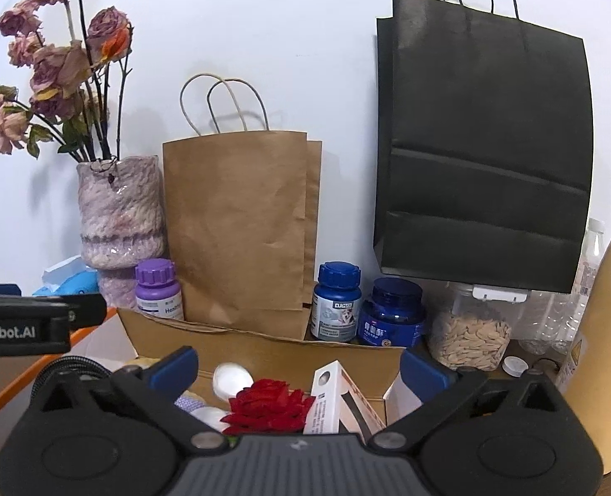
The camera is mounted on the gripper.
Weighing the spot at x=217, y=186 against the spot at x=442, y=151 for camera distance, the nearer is the spot at x=442, y=151.
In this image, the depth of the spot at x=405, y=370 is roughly one hundred twenty millimetres.
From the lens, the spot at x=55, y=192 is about four hundred seventy-nine millimetres away.
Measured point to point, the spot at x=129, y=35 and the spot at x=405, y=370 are three hundred twenty-eight millimetres apart.
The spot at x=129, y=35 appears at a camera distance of one hundred ninety-eight millimetres.
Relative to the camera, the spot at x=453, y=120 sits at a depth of two hundred sixty-six millimetres.
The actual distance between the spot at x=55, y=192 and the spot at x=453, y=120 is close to six hundred ninety-two millimetres.
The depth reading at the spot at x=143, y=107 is four hundred eleven millimetres.
